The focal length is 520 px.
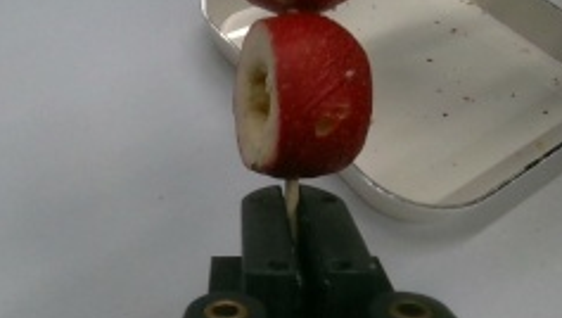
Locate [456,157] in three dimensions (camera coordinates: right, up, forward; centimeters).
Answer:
(6.8, 0.0, 20.9)

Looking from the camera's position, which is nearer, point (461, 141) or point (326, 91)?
point (326, 91)

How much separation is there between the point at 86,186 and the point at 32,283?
0.040 m

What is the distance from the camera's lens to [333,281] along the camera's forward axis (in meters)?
0.075

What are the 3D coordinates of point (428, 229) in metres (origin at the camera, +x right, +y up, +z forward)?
(0.052, -0.025, 0.187)

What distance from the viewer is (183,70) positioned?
0.733 feet

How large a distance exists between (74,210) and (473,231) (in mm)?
141

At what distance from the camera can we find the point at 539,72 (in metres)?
0.251

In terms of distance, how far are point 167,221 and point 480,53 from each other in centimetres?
16.9

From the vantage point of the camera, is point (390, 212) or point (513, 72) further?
point (513, 72)

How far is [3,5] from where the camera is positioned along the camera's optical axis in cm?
23.6

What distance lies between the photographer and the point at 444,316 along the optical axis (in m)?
0.069

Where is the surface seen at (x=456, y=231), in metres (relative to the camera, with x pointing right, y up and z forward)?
(0.062, -0.026, 0.189)

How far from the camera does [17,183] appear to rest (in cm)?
17.5

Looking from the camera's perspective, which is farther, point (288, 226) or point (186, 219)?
point (186, 219)

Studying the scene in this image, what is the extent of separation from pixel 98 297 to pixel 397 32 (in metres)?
0.183

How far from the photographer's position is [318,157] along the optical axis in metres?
0.080

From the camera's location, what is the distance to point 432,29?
261 millimetres

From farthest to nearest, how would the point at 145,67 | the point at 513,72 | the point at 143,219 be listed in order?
the point at 513,72, the point at 145,67, the point at 143,219

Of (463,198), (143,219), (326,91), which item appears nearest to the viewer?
(326,91)

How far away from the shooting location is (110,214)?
172 millimetres

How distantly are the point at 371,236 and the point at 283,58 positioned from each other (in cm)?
11.9
